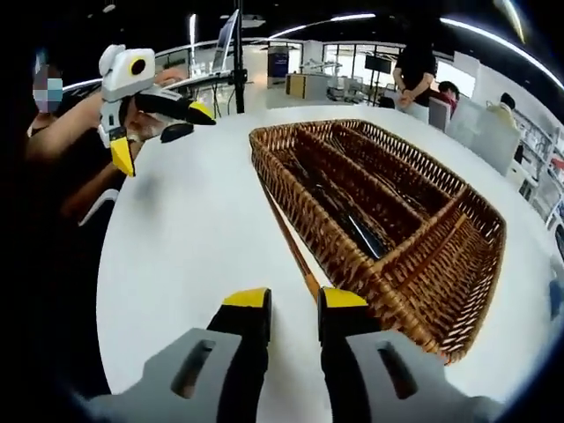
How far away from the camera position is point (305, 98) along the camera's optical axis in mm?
4279

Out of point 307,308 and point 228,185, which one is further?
point 228,185

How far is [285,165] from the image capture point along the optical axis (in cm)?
27.7

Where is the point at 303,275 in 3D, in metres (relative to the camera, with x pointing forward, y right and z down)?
(0.153, 0.010, 0.060)

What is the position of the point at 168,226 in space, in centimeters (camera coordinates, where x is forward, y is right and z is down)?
(18.4, -14.5, 2.5)

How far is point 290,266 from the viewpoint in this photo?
0.159m

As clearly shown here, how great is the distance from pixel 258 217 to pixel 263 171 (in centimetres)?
7.0

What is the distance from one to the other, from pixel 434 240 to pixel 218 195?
10.80 inches

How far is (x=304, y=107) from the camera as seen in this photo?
24.98 inches

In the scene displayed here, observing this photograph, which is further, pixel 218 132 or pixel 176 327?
pixel 218 132

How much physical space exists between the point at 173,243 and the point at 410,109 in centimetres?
178.7

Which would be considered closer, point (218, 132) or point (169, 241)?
point (169, 241)

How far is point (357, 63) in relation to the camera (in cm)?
396.3

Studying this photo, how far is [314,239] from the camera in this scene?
15.6 cm

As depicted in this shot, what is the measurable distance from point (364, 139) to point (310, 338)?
281 mm

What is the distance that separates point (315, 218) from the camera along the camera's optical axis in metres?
0.146

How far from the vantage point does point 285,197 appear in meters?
0.191
